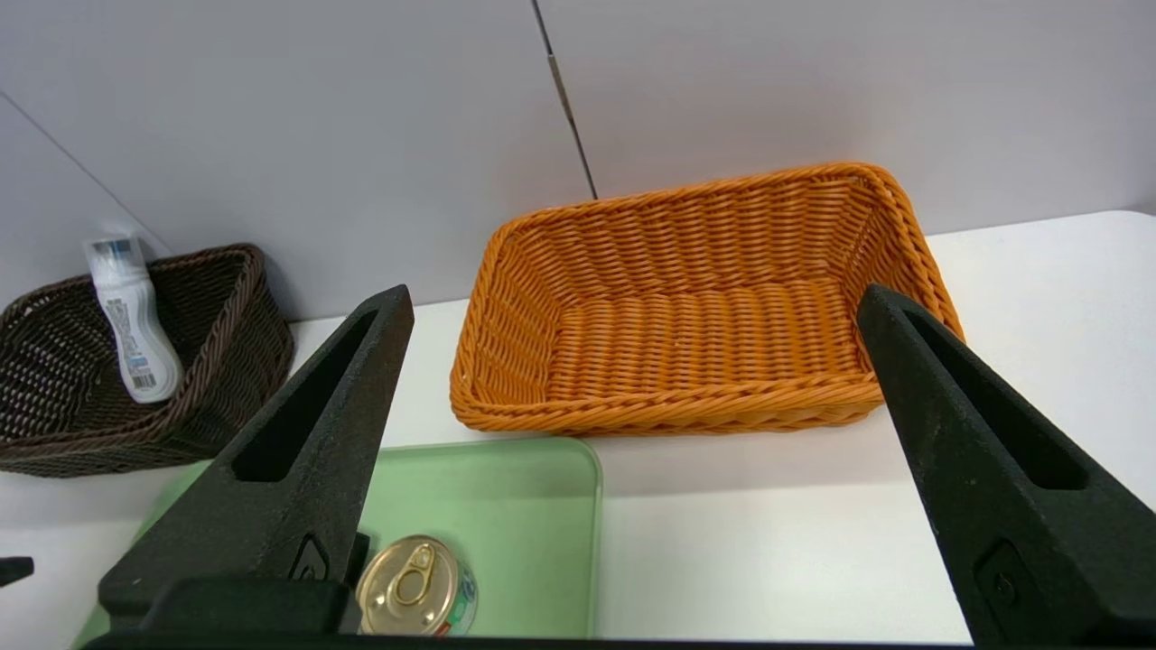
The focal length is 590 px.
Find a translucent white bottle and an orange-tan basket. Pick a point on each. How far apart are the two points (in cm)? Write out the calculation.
Translucent white bottle: at (130, 320), depth ≈ 51.5 cm
Orange-tan basket: at (705, 297), depth ≈ 47.5 cm
Offset across the image ≈ 50.1 cm
Depth offset = 51.5 - 47.5 = 4.0 cm
Total distance = sqrt(offset across the image^2 + depth offset^2) = sqrt(50.1^2 + 4.0^2) = 50.3 cm
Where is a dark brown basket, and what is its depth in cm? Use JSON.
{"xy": [225, 360], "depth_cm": 46.2}
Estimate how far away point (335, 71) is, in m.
0.40
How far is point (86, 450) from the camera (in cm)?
41.9
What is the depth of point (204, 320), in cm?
57.9
